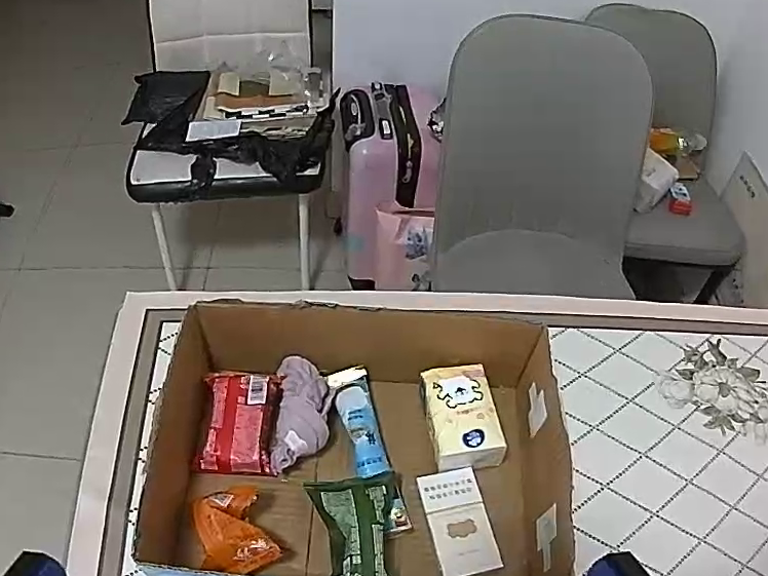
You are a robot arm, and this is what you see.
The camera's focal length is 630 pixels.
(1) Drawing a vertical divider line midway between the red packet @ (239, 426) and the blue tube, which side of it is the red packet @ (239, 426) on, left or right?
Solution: left
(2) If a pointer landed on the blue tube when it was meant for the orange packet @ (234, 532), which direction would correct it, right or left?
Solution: left
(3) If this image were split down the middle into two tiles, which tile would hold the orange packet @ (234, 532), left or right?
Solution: left
